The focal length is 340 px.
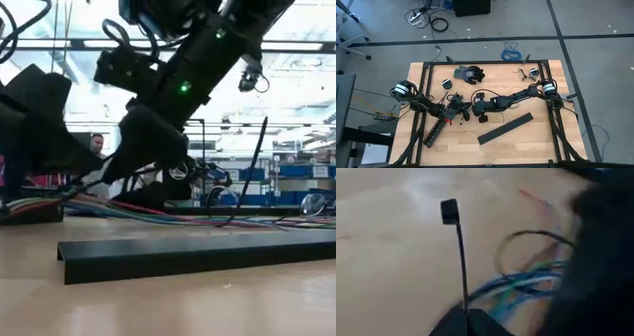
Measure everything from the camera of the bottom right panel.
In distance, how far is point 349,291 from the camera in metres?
0.205

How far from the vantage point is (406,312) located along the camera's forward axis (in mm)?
208

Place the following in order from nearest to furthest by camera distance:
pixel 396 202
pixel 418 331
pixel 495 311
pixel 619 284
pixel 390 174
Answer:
pixel 619 284, pixel 418 331, pixel 495 311, pixel 396 202, pixel 390 174

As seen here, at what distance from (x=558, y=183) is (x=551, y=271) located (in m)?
0.248

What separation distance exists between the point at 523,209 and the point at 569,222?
2.25 inches

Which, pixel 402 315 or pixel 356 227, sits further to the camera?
pixel 356 227

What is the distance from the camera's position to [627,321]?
0.380 ft

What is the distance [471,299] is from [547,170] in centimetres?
37.7

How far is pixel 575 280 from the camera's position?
0.128 m

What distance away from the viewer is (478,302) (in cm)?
24.0

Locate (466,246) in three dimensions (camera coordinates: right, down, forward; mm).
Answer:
(-17, -4, 295)

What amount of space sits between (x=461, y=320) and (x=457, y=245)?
19.9 cm

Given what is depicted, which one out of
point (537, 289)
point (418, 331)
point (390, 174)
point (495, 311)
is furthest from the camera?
point (390, 174)

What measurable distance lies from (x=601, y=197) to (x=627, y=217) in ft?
0.068

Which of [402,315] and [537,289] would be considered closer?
[402,315]

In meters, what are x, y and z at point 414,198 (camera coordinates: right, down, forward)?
(-0.071, -0.054, 0.339)

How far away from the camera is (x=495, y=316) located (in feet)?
0.770

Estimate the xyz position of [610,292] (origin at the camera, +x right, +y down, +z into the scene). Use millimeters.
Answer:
(40, 13, 116)

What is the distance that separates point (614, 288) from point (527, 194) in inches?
13.50

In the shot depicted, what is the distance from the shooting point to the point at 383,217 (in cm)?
28.9

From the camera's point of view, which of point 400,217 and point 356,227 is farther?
point 400,217

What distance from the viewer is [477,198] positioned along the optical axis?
1.263 ft

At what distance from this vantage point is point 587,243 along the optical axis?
0.436 ft
